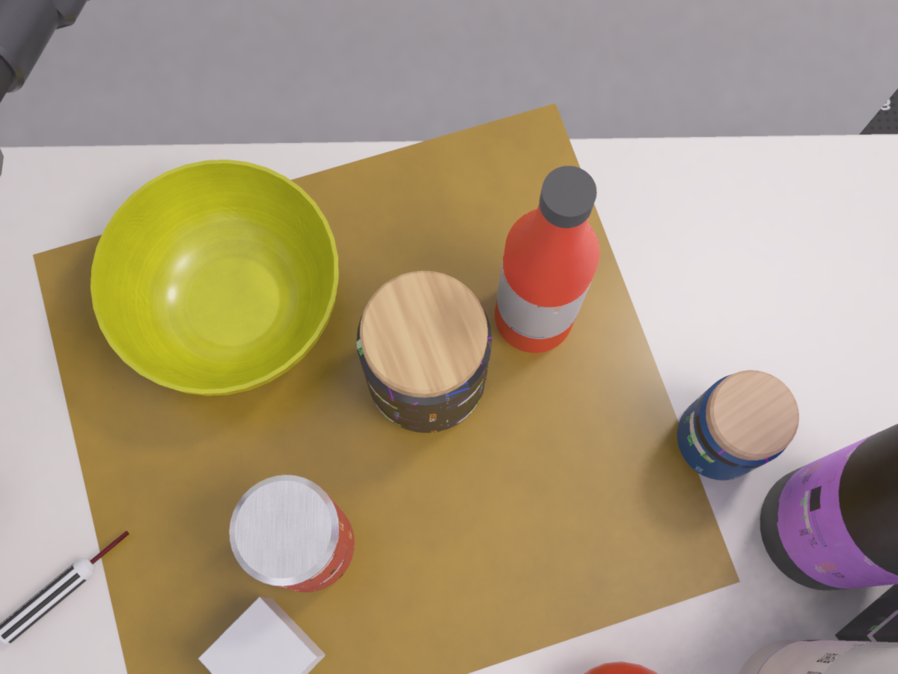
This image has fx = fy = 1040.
From this vantage point, how far off is the can seen at (291, 535)? In metres, please. 0.620 m
From this vantage point, how far off is the screwdriver seen at (51, 595)? In metres, please. 0.714 m
From this vantage point, how far off is the surface at (271, 313)? In metres, please. 0.781 m
From this vantage point, how far off is the block seen at (263, 644)? In metres, please. 0.668 m
From this vantage point, how far off is the surface at (808, 416)? In metres, please. 0.766 m
From this vantage point, how far off is the jar seen at (738, 424)? In metres, please. 0.666 m
Calculate the distance from the block seen at (263, 644) to the surface at (271, 313). In metres, please. 0.244 m
